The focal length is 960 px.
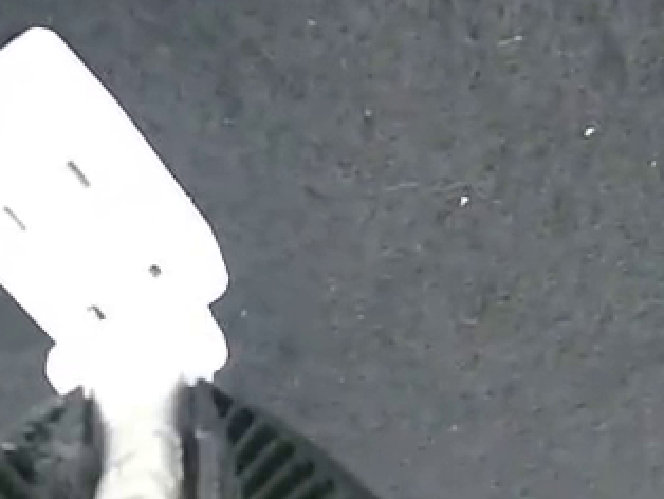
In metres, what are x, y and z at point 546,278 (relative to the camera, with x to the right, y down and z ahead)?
(0.042, 0.006, 0.196)

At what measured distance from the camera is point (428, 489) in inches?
8.43

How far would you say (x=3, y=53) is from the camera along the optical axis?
14.2 centimetres

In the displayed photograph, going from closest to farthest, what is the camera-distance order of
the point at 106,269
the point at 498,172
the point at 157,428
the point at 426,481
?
1. the point at 157,428
2. the point at 106,269
3. the point at 498,172
4. the point at 426,481

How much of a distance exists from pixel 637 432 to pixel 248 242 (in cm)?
10.5

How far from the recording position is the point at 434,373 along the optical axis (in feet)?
0.653

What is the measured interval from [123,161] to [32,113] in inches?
0.61

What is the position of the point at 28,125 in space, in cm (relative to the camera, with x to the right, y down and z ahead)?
(-4.6, -1.9, 14.2)

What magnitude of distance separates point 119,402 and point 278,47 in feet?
0.210

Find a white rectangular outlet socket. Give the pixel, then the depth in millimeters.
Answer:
(60, 208), 146 millimeters

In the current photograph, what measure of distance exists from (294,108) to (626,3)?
5.9 centimetres

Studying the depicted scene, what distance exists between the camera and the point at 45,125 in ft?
0.467

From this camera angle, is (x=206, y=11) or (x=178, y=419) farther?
(x=206, y=11)

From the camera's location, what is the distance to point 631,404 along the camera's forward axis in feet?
0.717

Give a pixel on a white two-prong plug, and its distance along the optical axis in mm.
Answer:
[140,468], 121 mm

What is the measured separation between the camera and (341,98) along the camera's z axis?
0.543ft

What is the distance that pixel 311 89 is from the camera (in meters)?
0.163

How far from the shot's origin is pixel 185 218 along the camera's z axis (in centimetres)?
15.4

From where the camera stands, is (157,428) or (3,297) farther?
(3,297)

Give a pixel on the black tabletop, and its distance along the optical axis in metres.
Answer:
(601, 111), 0.182 metres
